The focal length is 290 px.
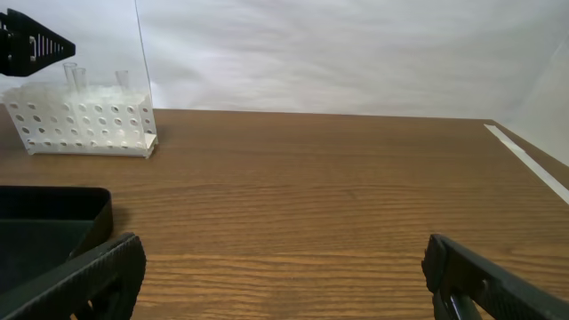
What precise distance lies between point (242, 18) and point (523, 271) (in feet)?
1.814

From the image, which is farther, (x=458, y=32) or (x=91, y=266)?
(x=458, y=32)

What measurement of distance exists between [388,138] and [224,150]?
318mm

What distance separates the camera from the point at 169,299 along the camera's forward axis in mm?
261

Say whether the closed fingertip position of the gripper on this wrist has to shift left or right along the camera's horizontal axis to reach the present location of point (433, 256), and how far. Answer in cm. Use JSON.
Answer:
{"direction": "right", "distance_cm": 4.8}

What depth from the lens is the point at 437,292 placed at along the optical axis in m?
0.090

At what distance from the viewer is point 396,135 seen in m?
0.581

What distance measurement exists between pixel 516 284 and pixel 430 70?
638 mm

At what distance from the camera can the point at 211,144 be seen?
19.76 inches

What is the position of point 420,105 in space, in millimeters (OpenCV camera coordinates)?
(308, -129, 651)

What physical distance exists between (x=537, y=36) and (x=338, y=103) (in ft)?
1.357

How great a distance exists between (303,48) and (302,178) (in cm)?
27.9

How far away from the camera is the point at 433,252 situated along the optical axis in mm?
92

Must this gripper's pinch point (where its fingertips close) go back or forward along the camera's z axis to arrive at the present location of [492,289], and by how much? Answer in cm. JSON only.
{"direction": "back", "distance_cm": 3.1}

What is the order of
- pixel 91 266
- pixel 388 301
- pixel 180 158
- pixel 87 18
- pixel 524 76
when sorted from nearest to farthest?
pixel 91 266 < pixel 388 301 < pixel 180 158 < pixel 87 18 < pixel 524 76

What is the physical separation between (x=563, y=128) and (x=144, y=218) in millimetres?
750

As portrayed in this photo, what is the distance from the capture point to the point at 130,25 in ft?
1.709

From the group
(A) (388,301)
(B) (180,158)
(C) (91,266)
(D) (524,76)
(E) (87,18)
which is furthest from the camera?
(D) (524,76)

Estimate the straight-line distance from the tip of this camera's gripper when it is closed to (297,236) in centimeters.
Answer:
24.3

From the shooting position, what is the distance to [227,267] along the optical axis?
295 mm

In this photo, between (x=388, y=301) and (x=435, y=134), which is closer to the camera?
(x=388, y=301)

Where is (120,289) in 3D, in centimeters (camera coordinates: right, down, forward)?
(-5.0, 3.9, 8.9)

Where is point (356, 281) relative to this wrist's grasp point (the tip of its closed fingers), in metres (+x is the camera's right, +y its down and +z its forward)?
(0.074, 0.088, 0.192)

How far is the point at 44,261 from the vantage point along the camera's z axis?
11.25 inches

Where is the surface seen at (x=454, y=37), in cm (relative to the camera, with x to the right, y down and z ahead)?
(34.0, -24.8, 57.3)

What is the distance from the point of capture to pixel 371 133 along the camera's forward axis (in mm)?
581
